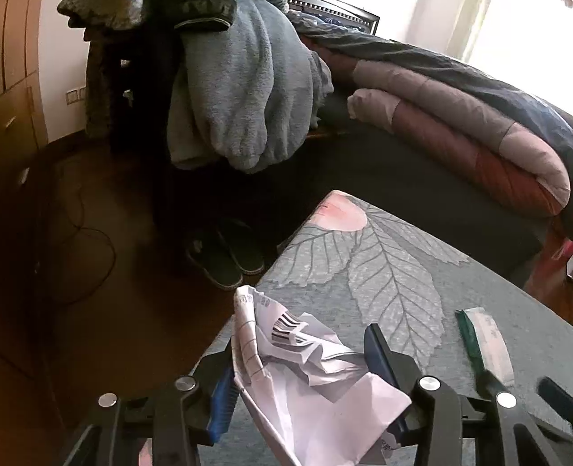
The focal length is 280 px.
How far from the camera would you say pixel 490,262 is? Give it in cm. Maybe 45.6 cm.
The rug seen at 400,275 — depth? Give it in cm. The depth is 23.9 cm.
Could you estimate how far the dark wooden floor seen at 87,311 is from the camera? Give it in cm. Close to 63.5 cm.
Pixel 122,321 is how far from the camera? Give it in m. About 0.643 m.
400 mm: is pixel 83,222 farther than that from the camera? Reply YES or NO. YES
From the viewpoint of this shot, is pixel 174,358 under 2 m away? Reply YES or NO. YES
